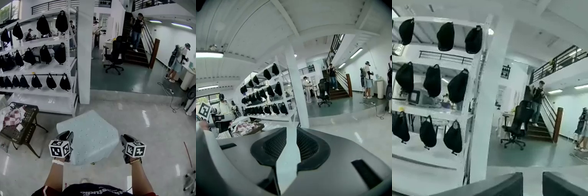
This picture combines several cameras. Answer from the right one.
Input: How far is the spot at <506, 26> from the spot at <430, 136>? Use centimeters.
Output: 159.6cm
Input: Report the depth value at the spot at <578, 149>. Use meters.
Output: 2.462m
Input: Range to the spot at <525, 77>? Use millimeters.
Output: 3494mm
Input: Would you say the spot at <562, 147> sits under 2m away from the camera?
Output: no
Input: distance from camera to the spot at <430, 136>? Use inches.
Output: 36.4in
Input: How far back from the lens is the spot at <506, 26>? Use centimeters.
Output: 156.7cm
